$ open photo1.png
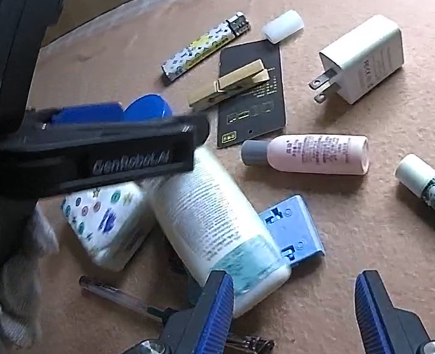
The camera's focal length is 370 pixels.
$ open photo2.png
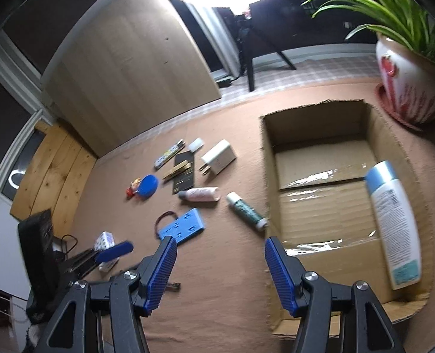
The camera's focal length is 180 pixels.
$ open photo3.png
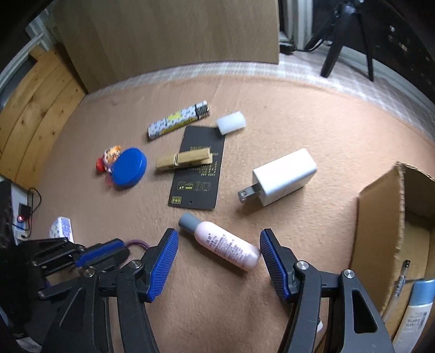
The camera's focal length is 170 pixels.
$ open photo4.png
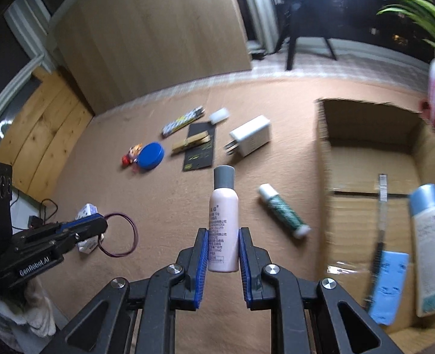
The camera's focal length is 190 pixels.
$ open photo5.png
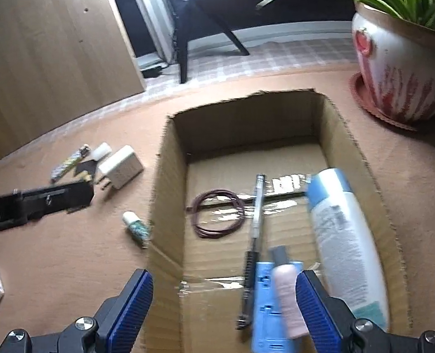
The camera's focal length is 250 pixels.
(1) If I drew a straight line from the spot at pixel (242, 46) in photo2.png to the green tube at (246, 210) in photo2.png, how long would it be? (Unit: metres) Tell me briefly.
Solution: They're about 0.370 meters apart.
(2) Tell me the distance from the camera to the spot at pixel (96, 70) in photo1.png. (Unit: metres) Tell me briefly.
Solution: Around 0.387 meters.
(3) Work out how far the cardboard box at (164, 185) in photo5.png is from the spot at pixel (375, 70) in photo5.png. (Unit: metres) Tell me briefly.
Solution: ~0.267 meters
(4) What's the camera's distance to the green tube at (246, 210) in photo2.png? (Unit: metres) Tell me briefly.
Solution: About 0.232 meters.
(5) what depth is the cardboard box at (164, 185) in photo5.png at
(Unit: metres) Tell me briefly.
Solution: 0.226 meters, roughly.
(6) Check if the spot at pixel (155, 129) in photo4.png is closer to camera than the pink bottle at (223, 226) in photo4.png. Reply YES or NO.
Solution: NO
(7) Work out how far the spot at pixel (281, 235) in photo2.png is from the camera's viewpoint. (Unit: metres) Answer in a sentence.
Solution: The camera is 0.200 meters from the spot at pixel (281, 235) in photo2.png.
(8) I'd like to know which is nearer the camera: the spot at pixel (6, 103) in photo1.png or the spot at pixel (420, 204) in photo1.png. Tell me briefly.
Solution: The spot at pixel (6, 103) in photo1.png sits closer.
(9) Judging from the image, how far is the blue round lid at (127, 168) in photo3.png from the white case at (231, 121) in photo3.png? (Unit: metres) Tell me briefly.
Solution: Somewhere around 0.129 meters.
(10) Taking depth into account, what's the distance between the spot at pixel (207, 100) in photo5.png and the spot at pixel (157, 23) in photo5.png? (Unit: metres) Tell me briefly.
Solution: They're about 0.242 meters apart.
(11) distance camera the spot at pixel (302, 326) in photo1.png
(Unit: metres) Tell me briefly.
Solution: Estimated at 0.167 meters.
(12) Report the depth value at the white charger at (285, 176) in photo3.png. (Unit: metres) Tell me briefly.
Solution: I'd say 0.113 meters.
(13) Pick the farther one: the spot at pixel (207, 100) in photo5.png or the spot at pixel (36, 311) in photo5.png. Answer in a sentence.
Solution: The spot at pixel (207, 100) in photo5.png is the farther one.
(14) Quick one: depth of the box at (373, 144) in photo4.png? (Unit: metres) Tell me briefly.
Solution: The depth is 0.183 meters.
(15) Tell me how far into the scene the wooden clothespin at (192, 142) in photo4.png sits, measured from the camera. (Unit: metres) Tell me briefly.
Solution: It's about 0.277 meters away.
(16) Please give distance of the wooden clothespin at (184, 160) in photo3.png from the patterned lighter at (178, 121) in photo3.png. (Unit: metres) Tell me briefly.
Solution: About 0.061 meters, straight-line.
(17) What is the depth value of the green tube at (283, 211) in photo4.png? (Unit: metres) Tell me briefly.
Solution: Its depth is about 0.179 meters.
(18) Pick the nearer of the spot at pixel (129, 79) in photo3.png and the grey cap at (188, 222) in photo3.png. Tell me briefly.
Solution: Going with the grey cap at (188, 222) in photo3.png.
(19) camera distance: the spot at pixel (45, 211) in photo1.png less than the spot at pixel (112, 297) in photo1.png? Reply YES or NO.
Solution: NO
